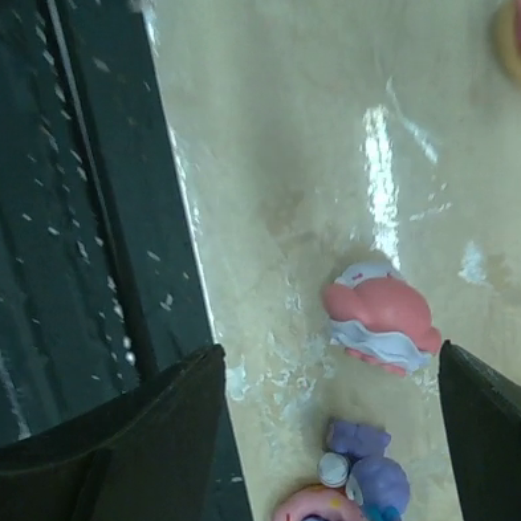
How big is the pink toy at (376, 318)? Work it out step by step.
Physical size ≈ 5.4 cm
Edges: (337, 279), (422, 364)
Size in pixels = sqrt((422 - 337)^2 + (364 - 279)^2) = 120 px
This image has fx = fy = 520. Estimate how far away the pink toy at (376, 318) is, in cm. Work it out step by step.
Depth = focal length * physical size / size in pixels = 520 * 5.4 / 120 = 23.4 cm
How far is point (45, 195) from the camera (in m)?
0.236
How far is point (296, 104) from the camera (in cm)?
24.1
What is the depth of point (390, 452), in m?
0.304
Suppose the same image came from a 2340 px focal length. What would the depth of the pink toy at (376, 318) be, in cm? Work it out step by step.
Depth = focal length * physical size / size in pixels = 2340 * 5.4 / 120 = 105.3 cm
